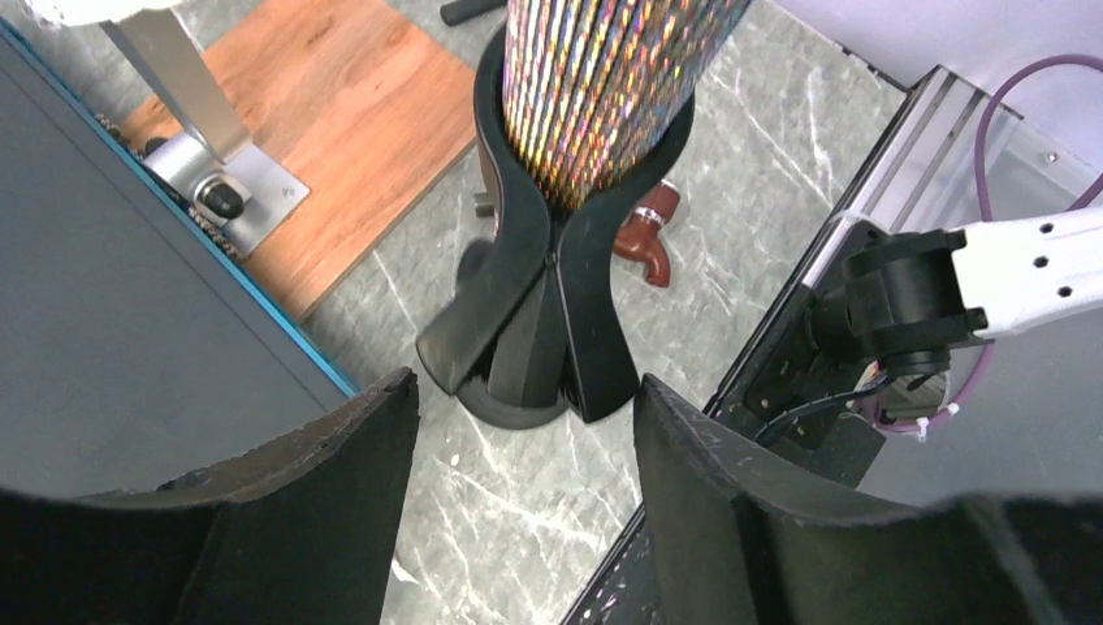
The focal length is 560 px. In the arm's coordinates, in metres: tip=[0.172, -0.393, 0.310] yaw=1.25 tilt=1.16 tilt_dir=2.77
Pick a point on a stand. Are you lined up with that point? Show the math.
Stand: at (574, 274)
Where the gripper would land if lowered straight down: (527, 382)
Error right in the picture: about 0.009 m
Error up in the picture: about 0.019 m
Picture right, in the arm's axes = (cos(yaw), sin(yaw)) = (cos(1.25), sin(1.25)) = (0.315, 0.949)
Picture up, in the arm's axes = (-sin(yaw), cos(yaw)) = (-0.949, 0.315)
Move = error right * picture right + error up * picture up = 0.009 * (0.315, 0.949) + 0.019 * (-0.949, 0.315) = (-0.015, 0.015) m
Target = tip + move = (0.172, -0.393) + (-0.015, 0.015) = (0.157, -0.378) m
Length of the move = sqrt((-0.015)^2 + 0.015^2) = 0.021 m
Lined up (within 0.02 m)? 0.021 >= 0.02, so no
